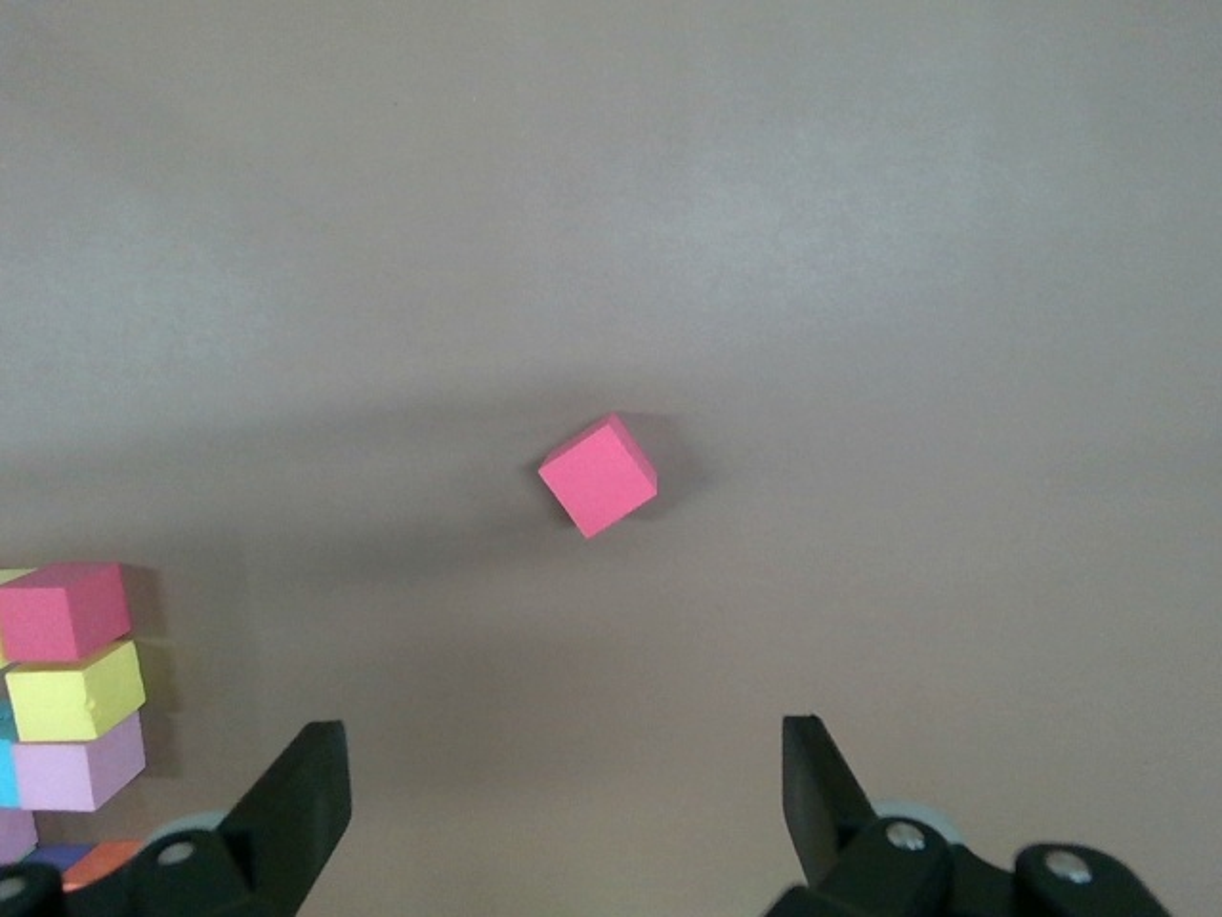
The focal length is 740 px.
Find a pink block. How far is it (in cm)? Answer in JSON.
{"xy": [600, 476], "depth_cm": 51.1}
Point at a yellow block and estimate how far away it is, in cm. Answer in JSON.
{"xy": [65, 702], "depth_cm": 57.3}
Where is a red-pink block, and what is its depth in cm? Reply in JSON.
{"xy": [65, 610], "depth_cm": 55.6}
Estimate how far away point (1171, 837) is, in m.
0.599
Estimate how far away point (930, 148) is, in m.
0.509
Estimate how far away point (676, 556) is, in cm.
58.1
